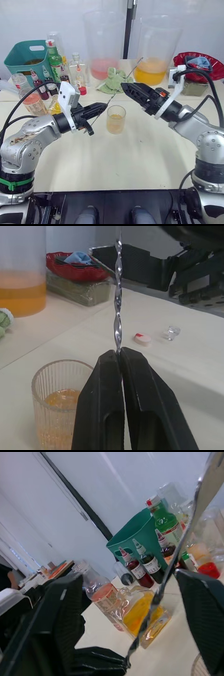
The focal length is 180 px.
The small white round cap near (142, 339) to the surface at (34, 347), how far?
23.1 cm
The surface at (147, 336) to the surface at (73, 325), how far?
17.9 cm
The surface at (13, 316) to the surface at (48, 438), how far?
33.6 cm
